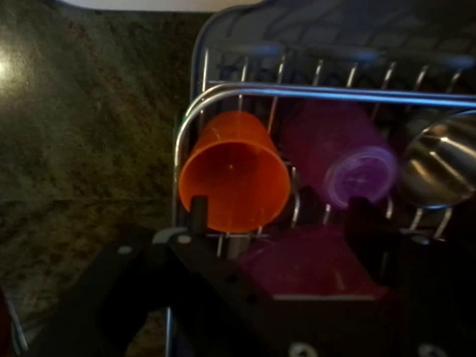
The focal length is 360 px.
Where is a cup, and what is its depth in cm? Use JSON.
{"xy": [338, 151], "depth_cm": 25.6}
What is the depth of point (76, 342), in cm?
8.0
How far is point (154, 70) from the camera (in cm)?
34.0
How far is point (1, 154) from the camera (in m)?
0.373
